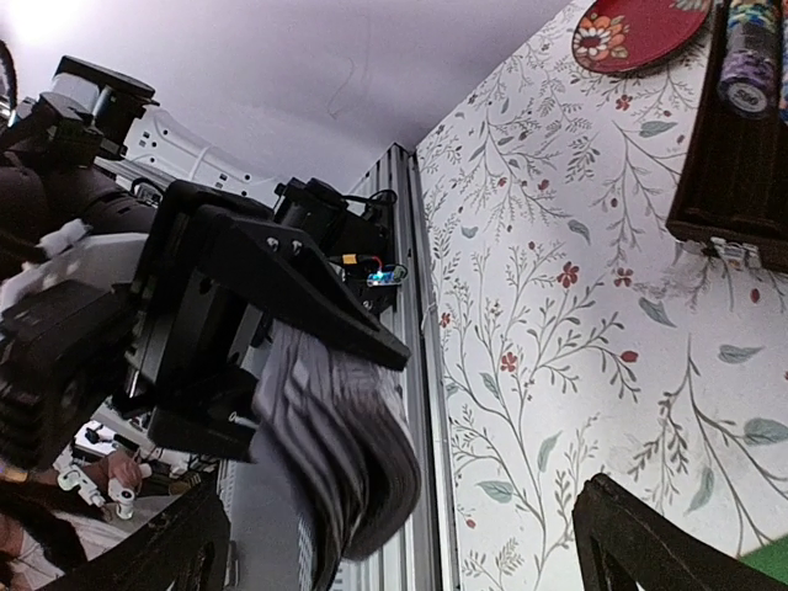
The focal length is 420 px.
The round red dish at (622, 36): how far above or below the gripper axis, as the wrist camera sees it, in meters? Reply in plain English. Nudge it 0.18 m up.
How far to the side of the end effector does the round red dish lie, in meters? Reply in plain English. Estimate: 0.22 m right.
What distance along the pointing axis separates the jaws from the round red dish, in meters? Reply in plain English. Approx. 0.32 m.
